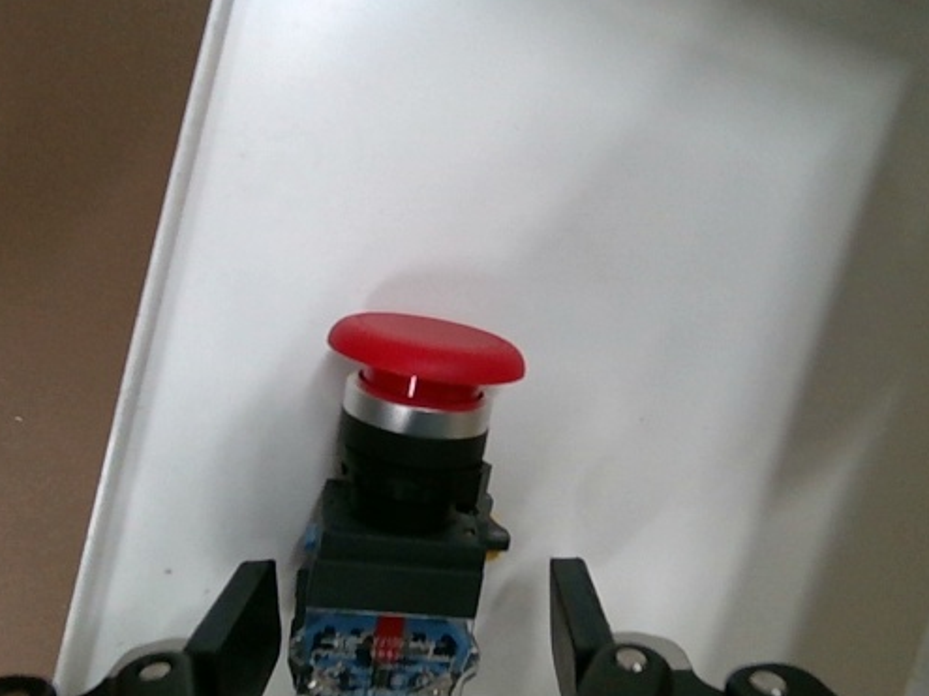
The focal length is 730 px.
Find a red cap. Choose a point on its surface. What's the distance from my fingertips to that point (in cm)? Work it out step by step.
Where the fingertips would meet: at (412, 591), depth ≈ 16.4 cm
Red cap: at (421, 361), depth ≈ 13.1 cm
Forward = object depth − fingertip depth = 13.1 − 16.4 = -3.3 cm
Right of the fingertips ≈ 0.4 cm
Down from the fingertips ≈ -5.4 cm
Total distance = √(forward² + right² + down²) = √((-3.3)² + 0.4² + (-5.4)²) = 6.3 cm
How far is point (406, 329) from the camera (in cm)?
14.4
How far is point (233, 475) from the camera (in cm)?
15.9
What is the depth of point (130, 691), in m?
0.107
